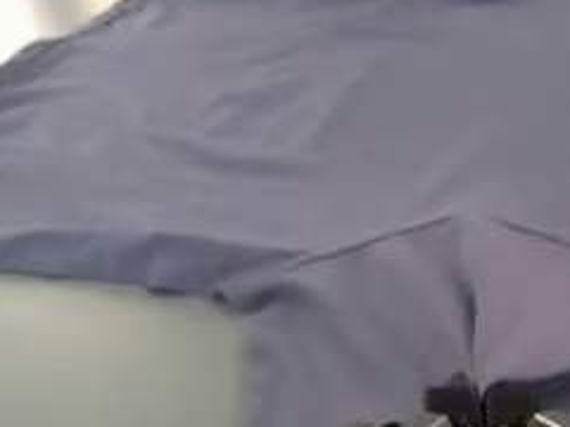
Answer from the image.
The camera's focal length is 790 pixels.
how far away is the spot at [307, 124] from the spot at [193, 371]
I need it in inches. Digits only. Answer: 8.1
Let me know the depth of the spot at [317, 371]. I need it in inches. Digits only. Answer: 12.4
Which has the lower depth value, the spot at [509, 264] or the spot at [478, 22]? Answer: spot at [509, 264]
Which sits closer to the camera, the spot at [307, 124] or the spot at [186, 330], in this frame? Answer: spot at [186, 330]
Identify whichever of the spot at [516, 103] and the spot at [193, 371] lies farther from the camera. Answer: spot at [516, 103]
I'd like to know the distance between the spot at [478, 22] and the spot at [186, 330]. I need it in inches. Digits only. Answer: 13.7
